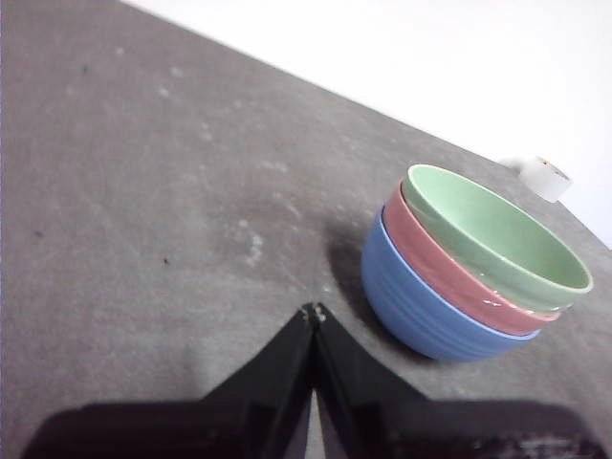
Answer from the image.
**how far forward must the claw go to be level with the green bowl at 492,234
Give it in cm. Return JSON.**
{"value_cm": 24.9}

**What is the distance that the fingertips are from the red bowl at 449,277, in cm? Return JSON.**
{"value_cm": 16.2}

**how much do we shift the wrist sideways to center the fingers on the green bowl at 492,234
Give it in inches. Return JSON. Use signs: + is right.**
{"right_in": 6.3}

